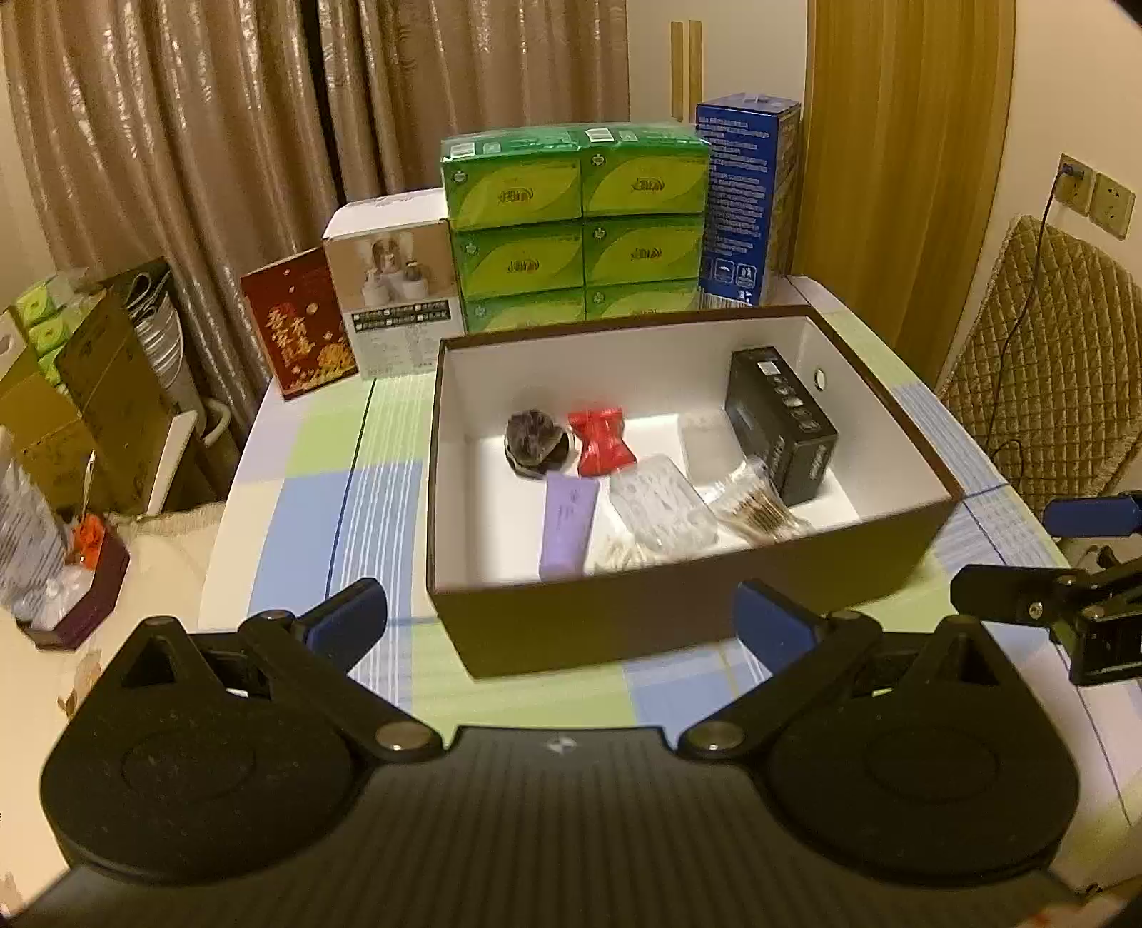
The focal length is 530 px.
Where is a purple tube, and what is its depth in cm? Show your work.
Location: (568, 525)
Opposite edges: (543, 526), (591, 533)
Apparent size = √((591 - 543)² + (533 - 526)²) = 49 px
Real size ≈ 3.7 cm
Depth = focal length · real size / apparent size = 530 · 3.7 / 49 = 40.0 cm
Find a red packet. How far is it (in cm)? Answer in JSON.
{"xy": [604, 443], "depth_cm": 46.0}
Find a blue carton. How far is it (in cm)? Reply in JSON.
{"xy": [746, 200], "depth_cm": 50.2}
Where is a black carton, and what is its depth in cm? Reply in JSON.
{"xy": [782, 422], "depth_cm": 39.0}
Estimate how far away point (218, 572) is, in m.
0.399
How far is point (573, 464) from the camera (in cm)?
47.4
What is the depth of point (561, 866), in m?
0.040
